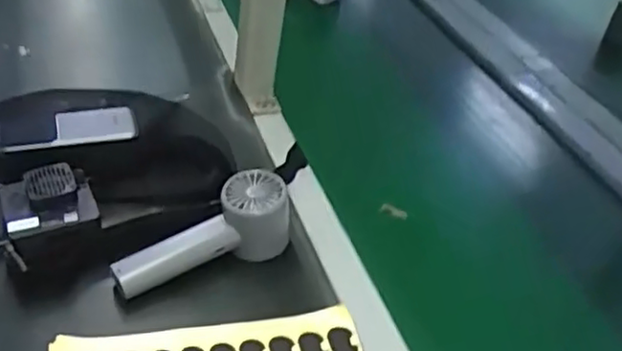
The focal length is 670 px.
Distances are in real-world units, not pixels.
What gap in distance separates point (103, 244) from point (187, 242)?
7.3 cm

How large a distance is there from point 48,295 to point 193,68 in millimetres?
629

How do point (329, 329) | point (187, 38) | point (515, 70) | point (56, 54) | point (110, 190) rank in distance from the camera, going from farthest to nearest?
point (56, 54)
point (187, 38)
point (515, 70)
point (110, 190)
point (329, 329)

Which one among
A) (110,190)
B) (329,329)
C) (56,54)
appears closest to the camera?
(329,329)

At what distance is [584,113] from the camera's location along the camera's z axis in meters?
0.875

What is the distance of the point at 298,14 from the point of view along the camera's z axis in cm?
107.0

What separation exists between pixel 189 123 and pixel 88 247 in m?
0.174

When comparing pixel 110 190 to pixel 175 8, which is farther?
pixel 175 8

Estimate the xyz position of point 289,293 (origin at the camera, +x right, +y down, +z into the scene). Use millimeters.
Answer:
(-18, 96, 536)

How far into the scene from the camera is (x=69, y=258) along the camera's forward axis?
1.738 ft

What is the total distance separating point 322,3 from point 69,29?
0.490m

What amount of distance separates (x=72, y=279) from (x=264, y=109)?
1.048 feet

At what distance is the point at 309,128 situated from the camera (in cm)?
133.2

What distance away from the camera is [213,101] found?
759mm

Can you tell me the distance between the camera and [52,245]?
1.737 feet

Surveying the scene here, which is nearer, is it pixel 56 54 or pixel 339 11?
pixel 339 11

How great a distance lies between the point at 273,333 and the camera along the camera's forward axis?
0.493 m

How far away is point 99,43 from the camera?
1224 millimetres

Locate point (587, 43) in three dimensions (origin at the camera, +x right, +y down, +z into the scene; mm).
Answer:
(505, -240, 1369)

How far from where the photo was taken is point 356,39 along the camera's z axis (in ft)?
3.688

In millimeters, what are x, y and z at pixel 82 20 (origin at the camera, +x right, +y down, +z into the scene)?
(-417, -283, 1197)

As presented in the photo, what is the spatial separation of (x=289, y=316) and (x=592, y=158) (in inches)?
17.56

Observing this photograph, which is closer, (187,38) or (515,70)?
(515,70)
